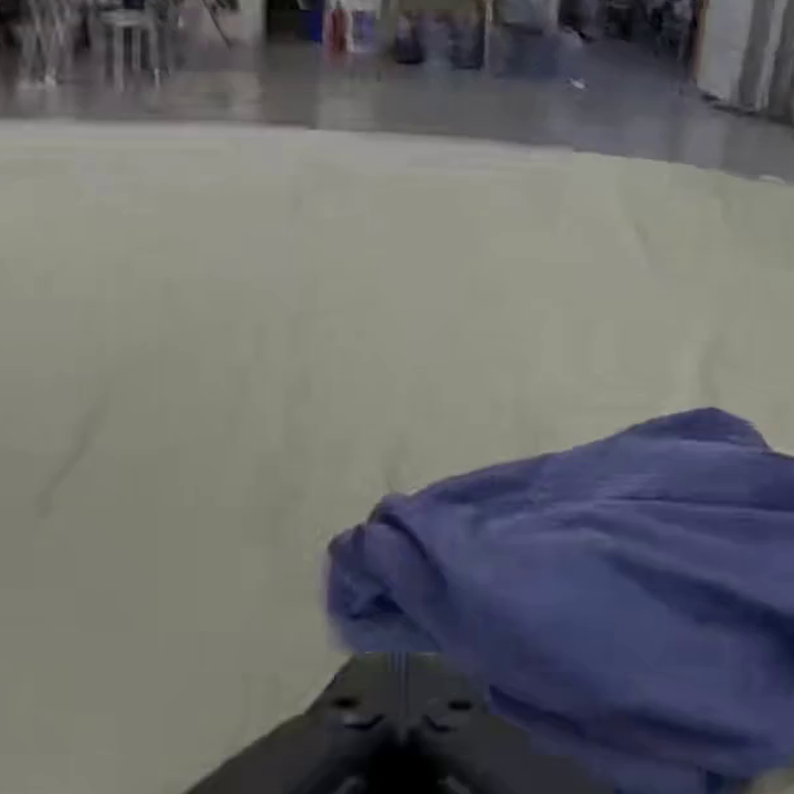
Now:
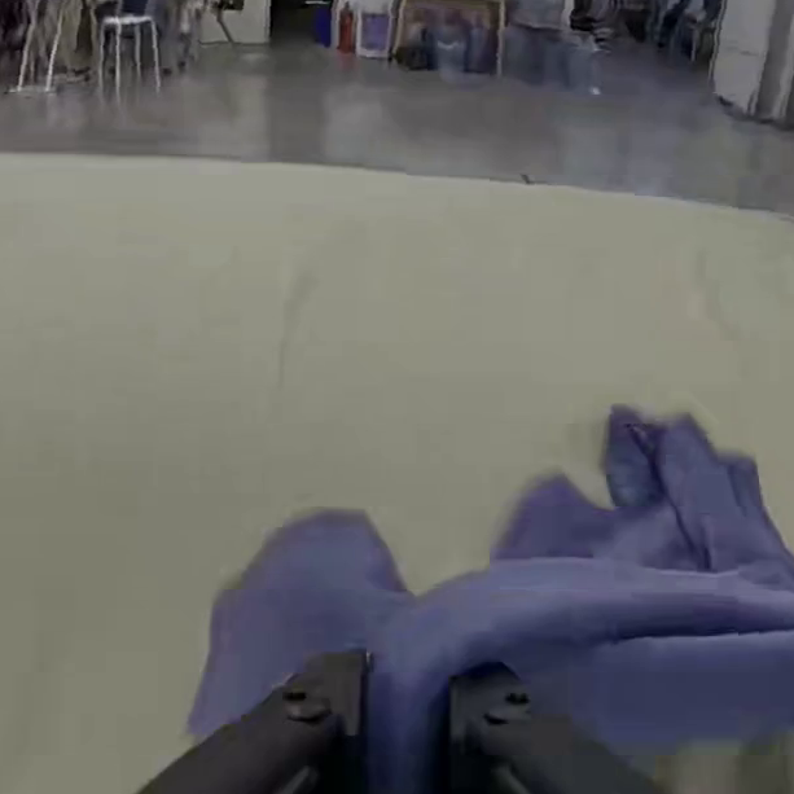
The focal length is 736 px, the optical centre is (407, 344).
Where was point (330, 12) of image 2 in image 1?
[322, 11]
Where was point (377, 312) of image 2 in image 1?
[353, 228]
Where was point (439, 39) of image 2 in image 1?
[428, 36]
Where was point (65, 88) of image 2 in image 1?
[66, 84]
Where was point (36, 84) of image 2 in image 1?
[39, 80]
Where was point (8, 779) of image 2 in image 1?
[70, 486]
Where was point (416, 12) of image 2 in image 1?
[405, 10]
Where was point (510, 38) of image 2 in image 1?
[497, 35]
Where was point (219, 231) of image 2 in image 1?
[224, 175]
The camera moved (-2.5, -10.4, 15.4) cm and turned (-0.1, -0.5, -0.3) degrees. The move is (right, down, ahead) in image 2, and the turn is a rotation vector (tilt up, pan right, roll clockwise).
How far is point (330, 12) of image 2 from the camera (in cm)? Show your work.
Match in image 1: (322, 11)
Lens distortion: too large to triangulate
Depth: about 677.2 cm
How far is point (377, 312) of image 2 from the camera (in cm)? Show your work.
Match in image 1: (353, 228)
Lens distortion: small
With the camera's turn undone = (353, 228) rotated by (0.1, 0.5, 0.3) degrees = (360, 226)
Parallax in y = 226 - 312 = -86 px
Pixels from centre = 226 - 344 = -118 px
Depth = (focal length * move down - pixels from centre * move ahead) / parallax = (736 * (-10.4) - (-118) * 15.4) / (-86) = (-7654.4 - (-1817.2)) / (-86) = -5837.2 / (-86) = 67.9 cm
